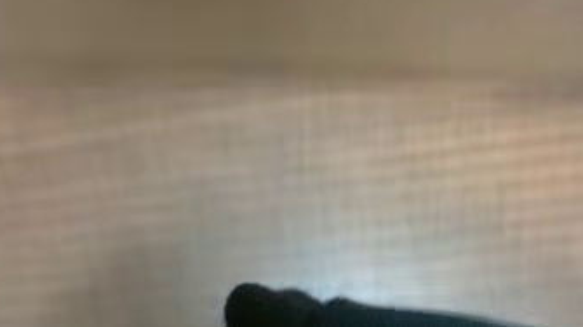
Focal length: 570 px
Operator: What's the distance to the point at (x=32, y=143) from the camera position? Roughly is fine.
Robot: 183 millimeters
Operator: What is the distance between the camera and the point at (x=354, y=209)? Roughly is fine.
Robot: 187 millimeters
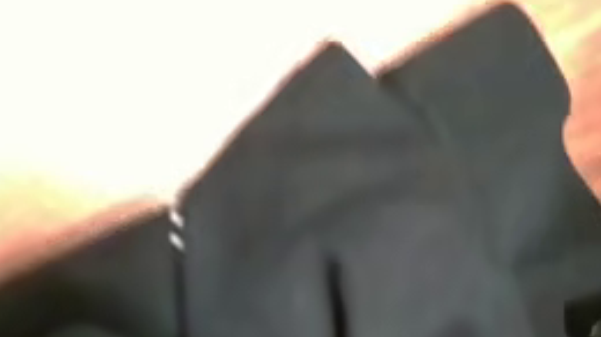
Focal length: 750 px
Operator: What's the distance to the point at (x=597, y=77) from the camera position? Roughly is fine.
Robot: 339 millimeters
Operator: What is the distance between the camera and the point at (x=447, y=215)? Roughly is fine.
Robot: 320 millimeters
